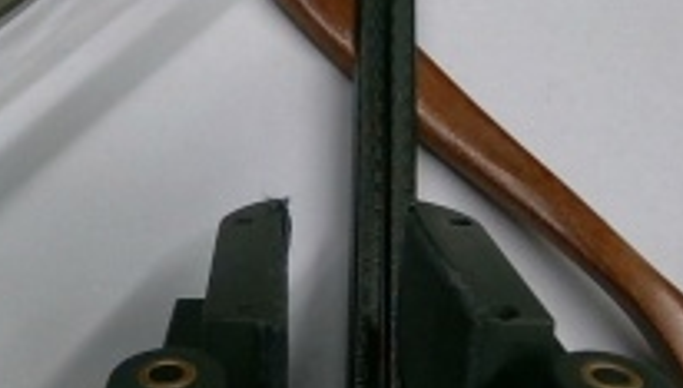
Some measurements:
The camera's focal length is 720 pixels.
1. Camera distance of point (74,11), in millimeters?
It's 150 millimeters away.
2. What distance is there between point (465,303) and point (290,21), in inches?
Looks like 4.0 inches.
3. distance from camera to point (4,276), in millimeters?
Point (4,276) sits about 120 millimeters away.
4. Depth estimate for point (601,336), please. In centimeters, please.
About 13.6 centimeters.
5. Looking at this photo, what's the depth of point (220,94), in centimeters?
Around 14.7 centimeters.
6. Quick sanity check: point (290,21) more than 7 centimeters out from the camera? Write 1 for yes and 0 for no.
1
